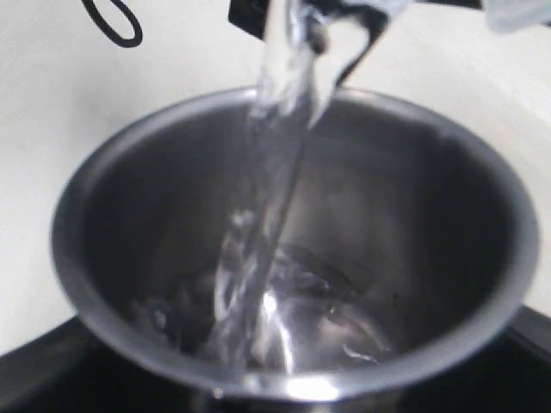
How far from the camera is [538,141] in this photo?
0.229 m

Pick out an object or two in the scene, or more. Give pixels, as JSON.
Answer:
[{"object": "glinting pool", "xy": [302, 323]}, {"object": "stream", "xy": [268, 172]}]

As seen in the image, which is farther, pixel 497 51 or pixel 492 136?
pixel 497 51

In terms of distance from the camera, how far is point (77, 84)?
26.7 centimetres

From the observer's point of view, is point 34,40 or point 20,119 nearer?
point 20,119

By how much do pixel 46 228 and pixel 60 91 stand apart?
12.0 centimetres

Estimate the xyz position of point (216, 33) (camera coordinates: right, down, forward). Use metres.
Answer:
(-0.046, -0.123, 0.337)

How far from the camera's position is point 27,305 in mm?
147

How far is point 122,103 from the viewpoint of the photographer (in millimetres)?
250

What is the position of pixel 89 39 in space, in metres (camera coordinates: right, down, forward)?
(-0.139, -0.112, 0.321)

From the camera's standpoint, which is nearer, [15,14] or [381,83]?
[381,83]

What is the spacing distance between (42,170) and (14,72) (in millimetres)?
117

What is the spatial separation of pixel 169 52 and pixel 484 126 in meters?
0.214

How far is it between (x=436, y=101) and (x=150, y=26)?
22.8cm

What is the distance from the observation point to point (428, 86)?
0.275m

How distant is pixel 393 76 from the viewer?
0.286 metres

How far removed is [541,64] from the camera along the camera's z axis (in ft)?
0.995

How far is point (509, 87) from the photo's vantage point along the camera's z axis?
0.276 m
